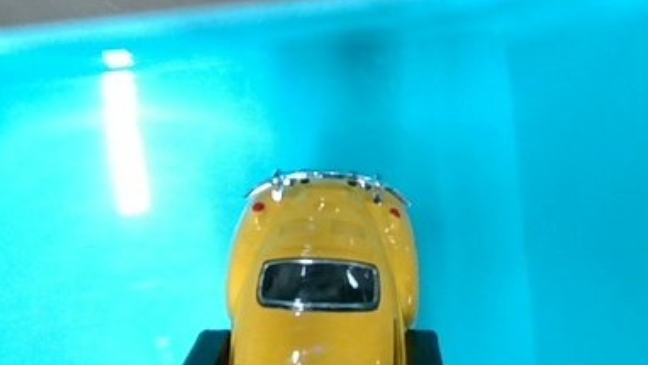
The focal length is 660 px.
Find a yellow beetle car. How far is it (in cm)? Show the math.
Position in the image: (321, 294)
Opposite edges: (231, 344), (404, 348)
Size in pixels = √((404 − 231)² + (348 − 344)²) = 173 px
True size ≈ 3.8 cm
Distance from the camera = focal length × true size / size in pixels = 660 × 3.8 / 173 = 14.5 cm
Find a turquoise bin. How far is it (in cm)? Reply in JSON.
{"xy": [26, 189], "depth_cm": 23.5}
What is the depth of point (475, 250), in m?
0.259
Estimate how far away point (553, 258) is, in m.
0.244
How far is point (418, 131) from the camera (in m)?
0.250
